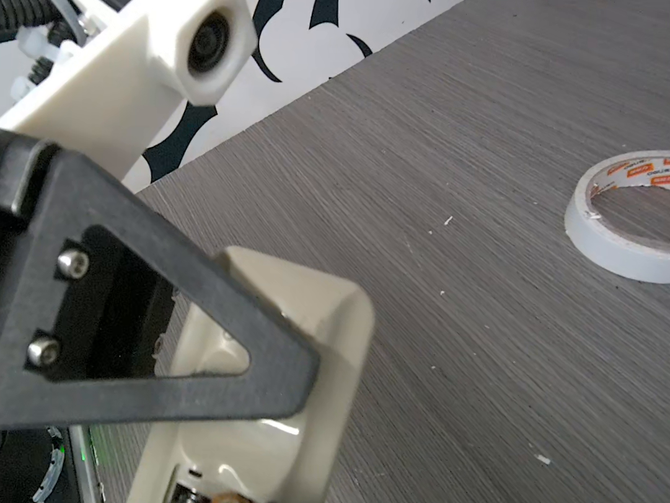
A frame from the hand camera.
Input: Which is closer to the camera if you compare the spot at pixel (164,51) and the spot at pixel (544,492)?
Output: The spot at pixel (164,51) is closer to the camera.
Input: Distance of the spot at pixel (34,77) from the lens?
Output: That's 12.9 cm.
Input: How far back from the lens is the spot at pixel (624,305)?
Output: The depth is 32.7 cm.
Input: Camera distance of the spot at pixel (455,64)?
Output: Approximately 51.6 cm.
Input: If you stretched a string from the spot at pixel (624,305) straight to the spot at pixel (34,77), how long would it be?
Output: It's about 35.7 cm.
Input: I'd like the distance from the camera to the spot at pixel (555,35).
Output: The spot at pixel (555,35) sits about 52.0 cm away.
